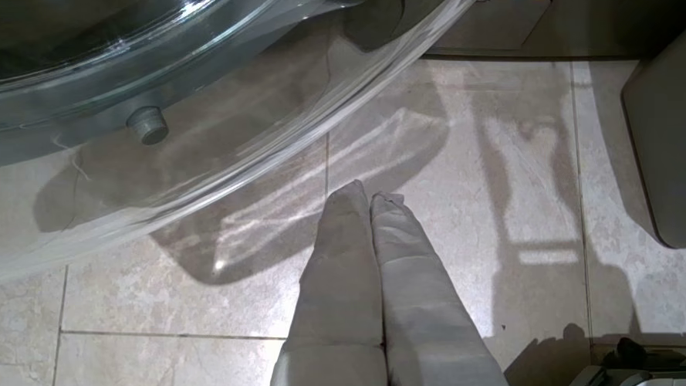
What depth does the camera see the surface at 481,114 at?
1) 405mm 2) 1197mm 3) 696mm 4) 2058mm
3)

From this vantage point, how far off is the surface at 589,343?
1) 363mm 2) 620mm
2)

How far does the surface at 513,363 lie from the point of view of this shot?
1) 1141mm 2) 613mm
2)

